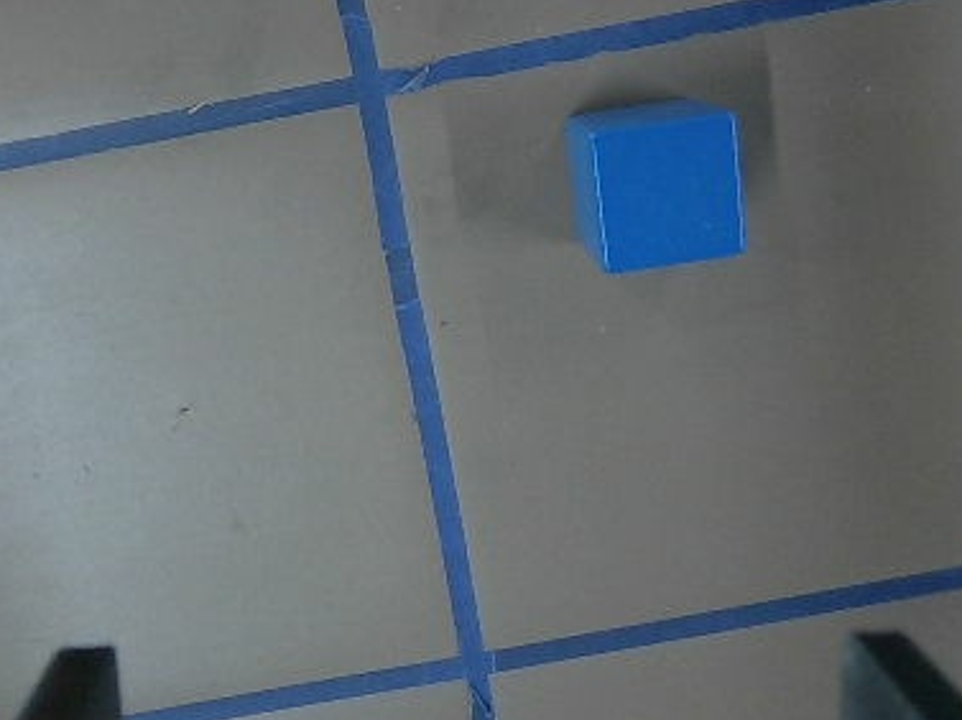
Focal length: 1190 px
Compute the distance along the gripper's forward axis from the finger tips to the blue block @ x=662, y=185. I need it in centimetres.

24

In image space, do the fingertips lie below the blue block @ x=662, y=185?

yes

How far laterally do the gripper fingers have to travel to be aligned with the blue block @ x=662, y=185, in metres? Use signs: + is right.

0.08

